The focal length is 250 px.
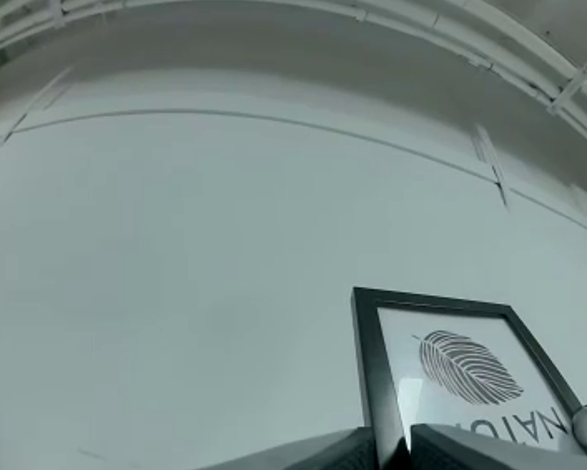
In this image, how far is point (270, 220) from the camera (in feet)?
2.350

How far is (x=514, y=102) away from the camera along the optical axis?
1.233m

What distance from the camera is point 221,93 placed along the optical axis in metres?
1.113

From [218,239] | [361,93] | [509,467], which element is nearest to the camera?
[509,467]

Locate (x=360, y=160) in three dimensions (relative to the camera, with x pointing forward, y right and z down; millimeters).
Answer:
(891, 221, -272)

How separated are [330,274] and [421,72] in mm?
1576

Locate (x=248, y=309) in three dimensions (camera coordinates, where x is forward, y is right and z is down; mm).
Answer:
(571, -106, 163)

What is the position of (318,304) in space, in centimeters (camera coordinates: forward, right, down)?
(57.6, 5.3, 16.1)

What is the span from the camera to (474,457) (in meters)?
0.044

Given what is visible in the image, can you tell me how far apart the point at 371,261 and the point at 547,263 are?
31.64 inches

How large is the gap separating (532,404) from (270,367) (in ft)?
1.614

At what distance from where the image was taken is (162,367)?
0.496 metres

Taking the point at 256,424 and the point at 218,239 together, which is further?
the point at 218,239

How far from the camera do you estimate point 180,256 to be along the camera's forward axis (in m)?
0.650

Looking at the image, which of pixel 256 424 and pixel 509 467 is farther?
pixel 256 424

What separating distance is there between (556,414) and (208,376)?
57.0 centimetres

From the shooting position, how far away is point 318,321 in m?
0.552

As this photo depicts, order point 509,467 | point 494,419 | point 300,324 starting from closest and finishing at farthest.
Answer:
point 509,467, point 494,419, point 300,324

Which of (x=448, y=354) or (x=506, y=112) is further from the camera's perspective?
(x=506, y=112)

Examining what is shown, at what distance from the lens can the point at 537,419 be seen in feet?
0.239

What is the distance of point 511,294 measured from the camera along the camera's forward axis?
0.591 m

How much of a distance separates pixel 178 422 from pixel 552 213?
1708mm

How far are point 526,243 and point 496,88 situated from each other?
1.182 metres
